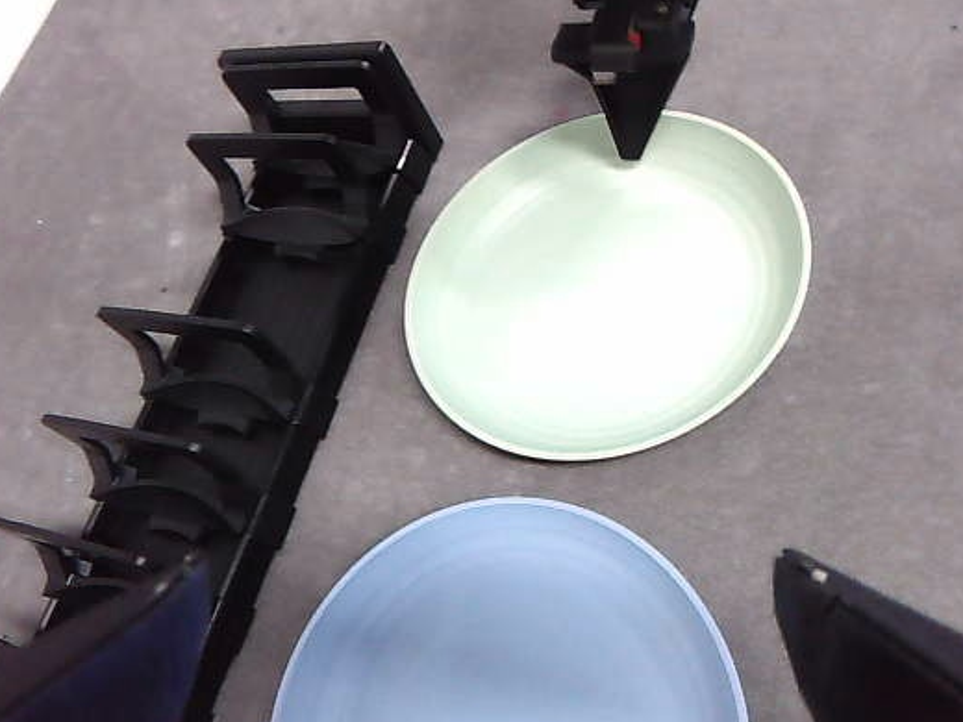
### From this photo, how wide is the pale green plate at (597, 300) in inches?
8.0 inches

